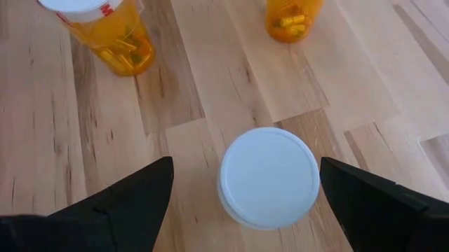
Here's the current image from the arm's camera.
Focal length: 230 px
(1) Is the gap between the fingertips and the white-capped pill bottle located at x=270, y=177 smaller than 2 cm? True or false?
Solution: false
